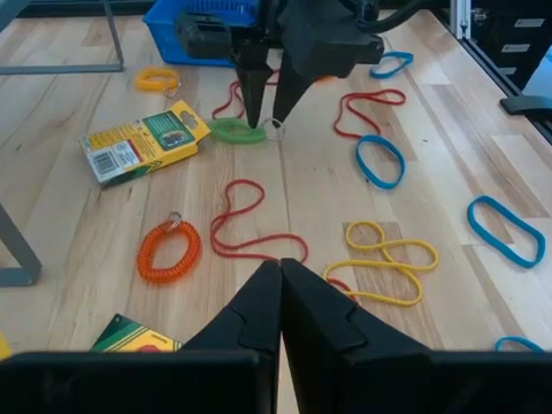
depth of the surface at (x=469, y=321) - 0.259m.
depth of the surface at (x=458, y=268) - 0.288m.
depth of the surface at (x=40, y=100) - 0.417m.
